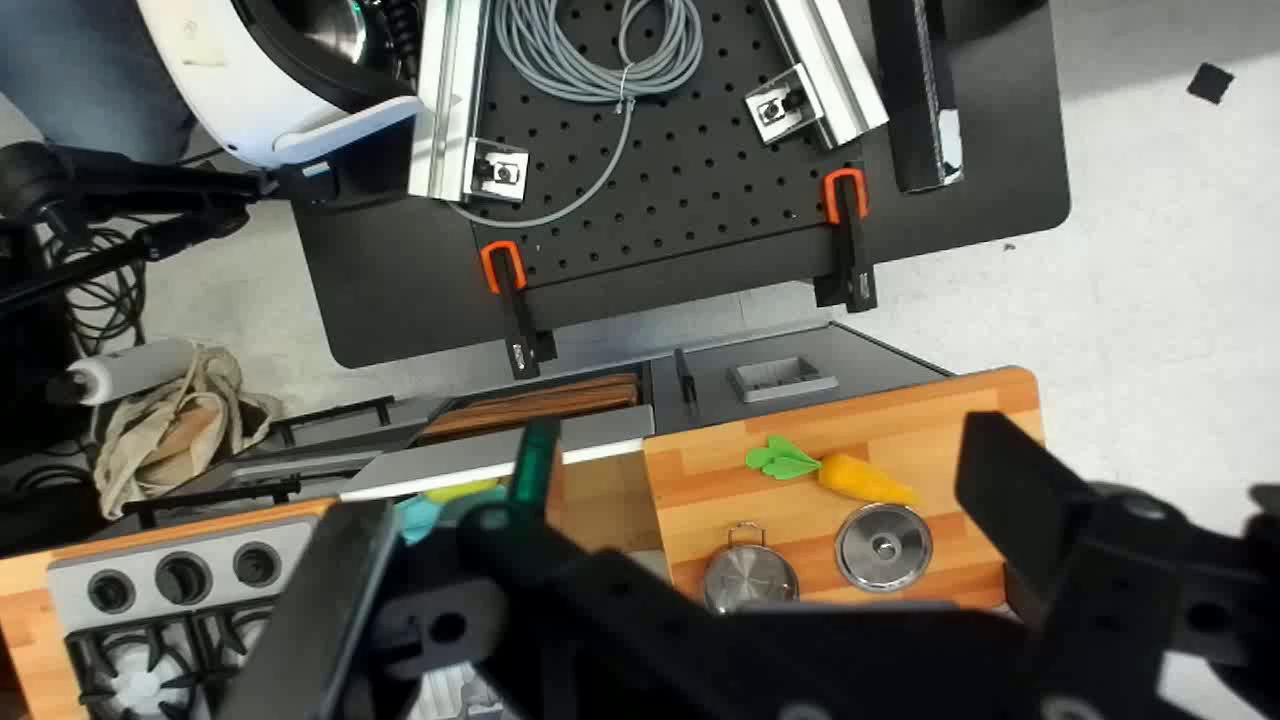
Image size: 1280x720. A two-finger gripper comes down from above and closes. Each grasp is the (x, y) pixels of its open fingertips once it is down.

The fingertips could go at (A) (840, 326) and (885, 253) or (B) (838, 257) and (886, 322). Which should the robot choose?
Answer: A

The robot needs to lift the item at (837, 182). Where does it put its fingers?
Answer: [[823, 245], [873, 238]]

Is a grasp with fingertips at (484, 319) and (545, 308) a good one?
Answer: Yes

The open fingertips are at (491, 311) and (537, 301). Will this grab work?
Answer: Yes

